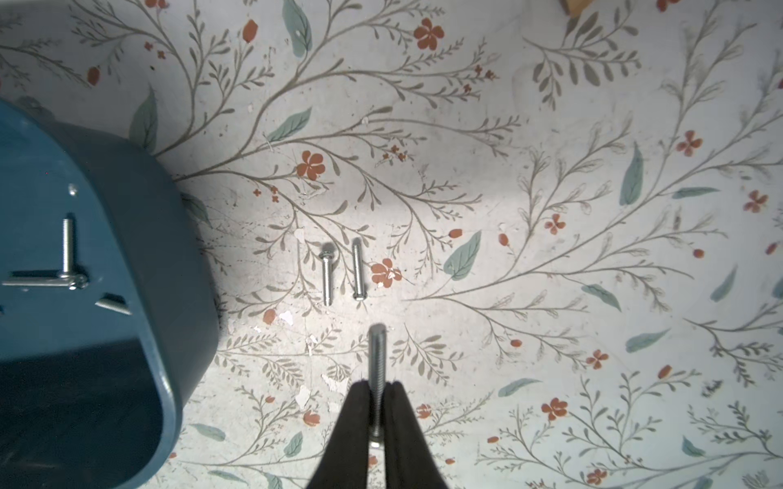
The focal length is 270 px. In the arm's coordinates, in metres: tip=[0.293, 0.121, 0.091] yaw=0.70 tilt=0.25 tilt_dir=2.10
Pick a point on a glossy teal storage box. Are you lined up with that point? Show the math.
Glossy teal storage box: pixel (102, 372)
Going straight down, the gripper lands at: (381, 395)
Offset right in the image ≈ -0.182 m
Offset up in the image ≈ -0.050 m, ignoring height (the point only appears above the landing spot because of the viewpoint)
Image right, in the arm's axes = (cos(yaw), sin(yaw)) = (cos(0.70), sin(0.70)) = (0.765, 0.644)
Image up, in the arm's axes = (-sin(yaw), cos(yaw)) = (-0.644, 0.765)
Move = offset right × image right + offset up × image up = -0.182 × (0.765, 0.644) + (-0.050) × (-0.644, 0.765) = (-0.107, -0.155) m
Goal = tip + move = (0.293, 0.121) + (-0.107, -0.155) = (0.186, -0.034) m
Length of the move = √((-0.107)² + (-0.155)²) = 0.188 m
Lined up (within 0.02 m)? 0.188 ≥ 0.02, so no
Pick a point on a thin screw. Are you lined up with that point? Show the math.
Thin screw: pixel (324, 255)
Going straight down, the gripper lands at: (381, 395)
Offset right in the image ≈ -0.031 m
Offset up in the image ≈ 0.026 m
Image right, in the arm's axes = (cos(yaw), sin(yaw)) = (cos(0.70), sin(0.70)) = (0.765, 0.644)
Image up, in the arm's axes = (-sin(yaw), cos(yaw)) = (-0.644, 0.765)
Move = offset right × image right + offset up × image up = -0.031 × (0.765, 0.644) + 0.026 × (-0.644, 0.765) = (-0.040, 0.000) m
Goal = tip + move = (0.293, 0.121) + (-0.040, 0.000) = (0.253, 0.121) m
Length of the move = √((-0.040)² + 0.000²) = 0.040 m
Lined up (within 0.02 m)? 0.040 ≥ 0.02, so no
